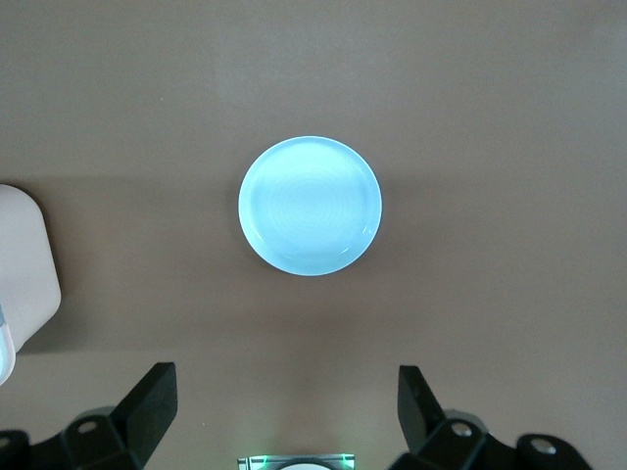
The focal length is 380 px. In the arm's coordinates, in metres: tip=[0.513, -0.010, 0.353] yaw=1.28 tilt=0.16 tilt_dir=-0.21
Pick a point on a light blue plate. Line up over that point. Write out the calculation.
Light blue plate: pixel (311, 207)
Spot straight below the gripper: (301, 210)
Error right in the picture ≈ 0.012 m
Error up in the picture ≈ 0.004 m
Picture right, in the arm's axes = (cos(yaw), sin(yaw)) = (cos(1.28), sin(1.28)) = (0.287, 0.958)
Picture up, in the arm's axes = (-sin(yaw), cos(yaw)) = (-0.958, 0.287)
Move = error right · picture right + error up · picture up = 0.012 · (0.287, 0.958) + 0.004 · (-0.958, 0.287) = (0.000, 0.013) m
Target = tip + move = (0.513, -0.010) + (0.000, 0.013) = (0.513, 0.003) m
Distance to move = √(0.000² + 0.013²) = 0.013 m
Lined up already (within 0.02 m)? 0.013 < 0.02, so yes
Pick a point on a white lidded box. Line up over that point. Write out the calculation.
White lidded box: pixel (24, 258)
Spot straight below the gripper: (301, 210)
Error right in the picture ≈ -0.325 m
Error up in the picture ≈ -0.041 m
Picture right, in the arm's axes = (cos(yaw), sin(yaw)) = (cos(1.28), sin(1.28)) = (0.287, 0.958)
Picture up, in the arm's axes = (-sin(yaw), cos(yaw)) = (-0.958, 0.287)
Move = error right · picture right + error up · picture up = -0.325 · (0.287, 0.958) + (-0.041) · (-0.958, 0.287) = (-0.054, -0.323) m
Target = tip + move = (0.513, -0.010) + (-0.054, -0.323) = (0.459, -0.333) m
Distance to move = √((-0.054)² + (-0.323)²) = 0.327 m
Lined up already (within 0.02 m)? 0.327 ≥ 0.02, so no
